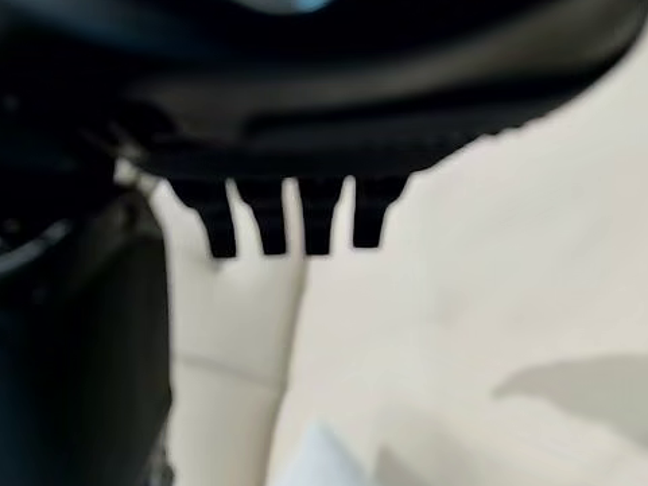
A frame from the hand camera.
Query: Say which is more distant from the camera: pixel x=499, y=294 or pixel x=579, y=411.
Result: Pixel x=499, y=294
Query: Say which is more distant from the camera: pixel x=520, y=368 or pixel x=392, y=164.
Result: Pixel x=520, y=368
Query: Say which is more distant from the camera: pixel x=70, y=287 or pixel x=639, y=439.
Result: Pixel x=639, y=439
